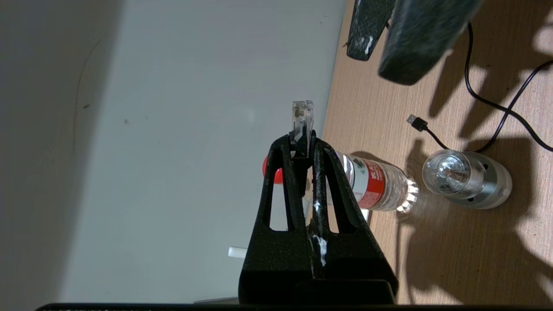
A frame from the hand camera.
The spot at (x=216, y=205) is at a depth of 18.1 inches.
The spot at (x=220, y=96) is at a depth of 17.7 inches.
The spot at (x=68, y=172) is at a depth of 13.6 inches.
The spot at (x=55, y=97) is at a depth of 13.1 inches.
The spot at (x=256, y=67) is at a depth of 19.0 inches.
